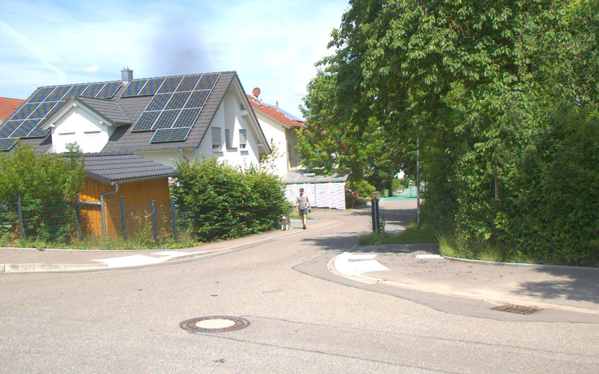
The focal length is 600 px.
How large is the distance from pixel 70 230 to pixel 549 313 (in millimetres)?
11993

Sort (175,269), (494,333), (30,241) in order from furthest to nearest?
(30,241) > (175,269) > (494,333)

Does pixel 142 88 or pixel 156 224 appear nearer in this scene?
pixel 156 224

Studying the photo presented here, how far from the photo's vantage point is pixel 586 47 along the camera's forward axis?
466 inches

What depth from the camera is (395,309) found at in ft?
24.0

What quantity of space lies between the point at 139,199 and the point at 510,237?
10.1m

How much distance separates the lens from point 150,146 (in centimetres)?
2766

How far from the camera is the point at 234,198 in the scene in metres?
20.5

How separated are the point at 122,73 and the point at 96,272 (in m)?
25.4

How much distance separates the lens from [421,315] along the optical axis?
691 centimetres

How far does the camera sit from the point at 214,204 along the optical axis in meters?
19.3

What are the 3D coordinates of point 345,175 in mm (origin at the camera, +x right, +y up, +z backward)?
(3720, 906, -48512)

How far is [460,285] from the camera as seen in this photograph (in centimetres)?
871

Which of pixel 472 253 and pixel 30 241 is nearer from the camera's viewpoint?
pixel 472 253

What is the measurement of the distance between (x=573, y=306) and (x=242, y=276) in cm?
526

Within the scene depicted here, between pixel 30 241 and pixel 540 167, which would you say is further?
pixel 30 241

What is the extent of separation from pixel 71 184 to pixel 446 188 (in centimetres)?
867

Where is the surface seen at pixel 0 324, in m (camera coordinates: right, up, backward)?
(-3.32, -1.45, -6.56)

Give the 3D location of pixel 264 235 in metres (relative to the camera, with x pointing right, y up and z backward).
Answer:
(-1.27, -1.72, -21.87)

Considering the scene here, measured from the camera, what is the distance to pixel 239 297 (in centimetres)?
822

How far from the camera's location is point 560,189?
32.1 feet

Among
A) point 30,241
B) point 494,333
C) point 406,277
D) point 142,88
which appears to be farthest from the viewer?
point 142,88

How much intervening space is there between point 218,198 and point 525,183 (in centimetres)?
1092
